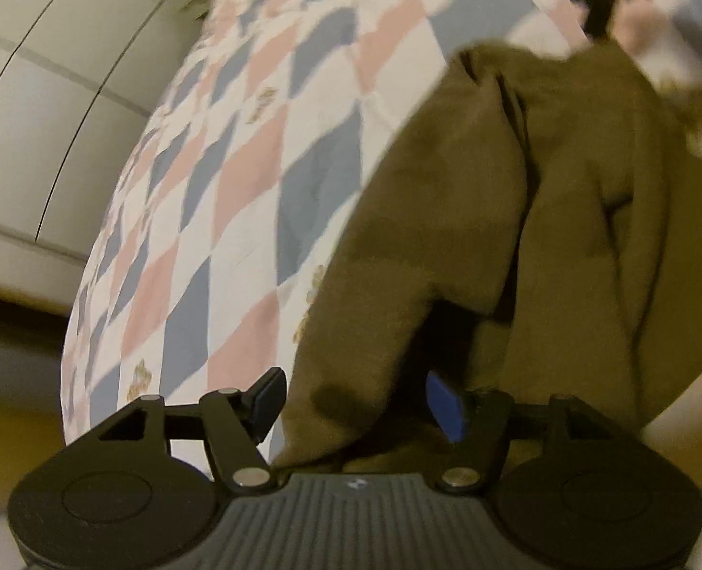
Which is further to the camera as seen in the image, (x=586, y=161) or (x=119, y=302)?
(x=119, y=302)

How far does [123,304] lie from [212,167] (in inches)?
12.62

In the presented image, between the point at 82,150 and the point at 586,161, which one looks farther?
the point at 82,150

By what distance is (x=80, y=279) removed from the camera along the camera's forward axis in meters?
1.603

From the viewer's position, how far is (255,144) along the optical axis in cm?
47.4

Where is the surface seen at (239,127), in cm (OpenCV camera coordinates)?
(-18.2, -25.7, 52.4)

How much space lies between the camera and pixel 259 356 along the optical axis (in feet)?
1.190

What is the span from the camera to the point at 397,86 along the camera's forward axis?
34.7 cm

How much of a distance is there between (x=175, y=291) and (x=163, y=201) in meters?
0.244

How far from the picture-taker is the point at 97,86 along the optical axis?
1354mm

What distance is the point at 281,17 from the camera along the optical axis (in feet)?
1.985

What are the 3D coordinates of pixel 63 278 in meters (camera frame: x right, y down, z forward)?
(-1.604, -0.047, 1.522)

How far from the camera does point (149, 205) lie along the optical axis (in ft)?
2.225

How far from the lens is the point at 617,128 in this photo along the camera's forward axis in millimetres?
163

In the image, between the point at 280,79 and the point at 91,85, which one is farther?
the point at 91,85

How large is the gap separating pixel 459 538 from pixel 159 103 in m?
1.304

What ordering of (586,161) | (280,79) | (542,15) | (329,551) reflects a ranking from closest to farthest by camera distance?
1. (329,551)
2. (586,161)
3. (542,15)
4. (280,79)

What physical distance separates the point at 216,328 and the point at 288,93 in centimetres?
34.9

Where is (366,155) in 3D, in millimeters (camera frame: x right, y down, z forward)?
(16, -131, 347)

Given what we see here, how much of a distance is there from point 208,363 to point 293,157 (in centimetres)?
27.2

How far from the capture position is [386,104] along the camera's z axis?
1.156ft

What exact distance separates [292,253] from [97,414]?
508mm

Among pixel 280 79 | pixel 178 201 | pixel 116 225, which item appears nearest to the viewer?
pixel 280 79
